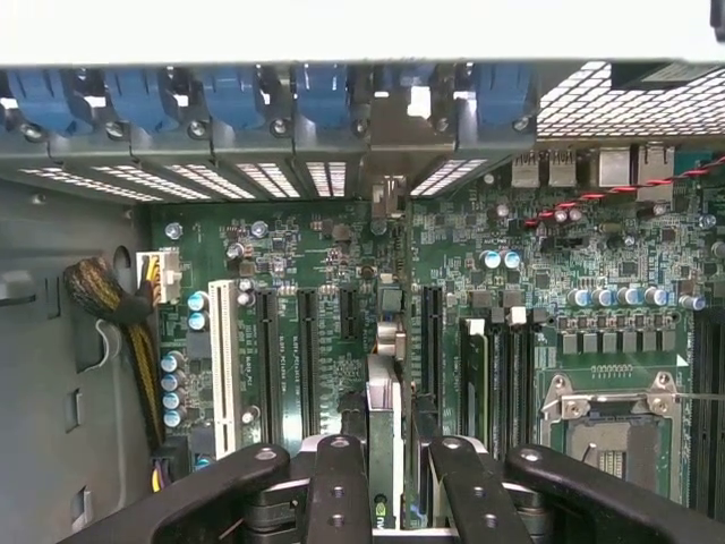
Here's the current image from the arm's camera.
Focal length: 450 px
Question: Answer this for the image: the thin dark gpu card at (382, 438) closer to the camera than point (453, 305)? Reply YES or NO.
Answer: YES

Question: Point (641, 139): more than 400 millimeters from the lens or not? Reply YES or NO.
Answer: NO

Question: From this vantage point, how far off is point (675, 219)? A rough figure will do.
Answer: 229 millimeters

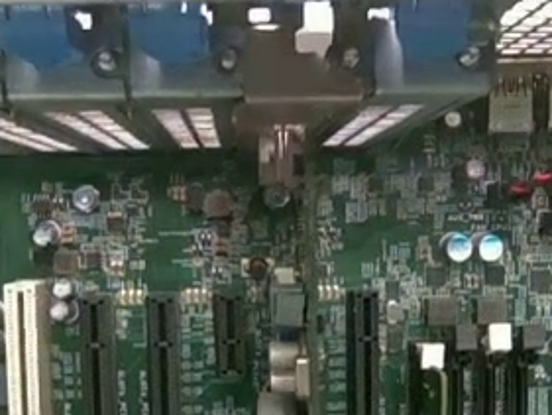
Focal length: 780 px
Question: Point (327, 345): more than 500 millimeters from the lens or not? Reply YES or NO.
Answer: NO

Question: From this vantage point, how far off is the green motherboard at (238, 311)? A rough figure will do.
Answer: 232 millimeters

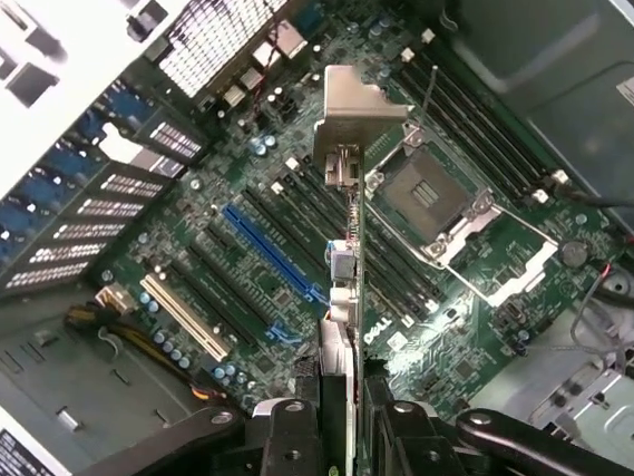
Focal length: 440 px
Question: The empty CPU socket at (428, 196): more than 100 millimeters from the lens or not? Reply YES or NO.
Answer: YES

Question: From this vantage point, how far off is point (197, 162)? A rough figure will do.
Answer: 342 millimeters

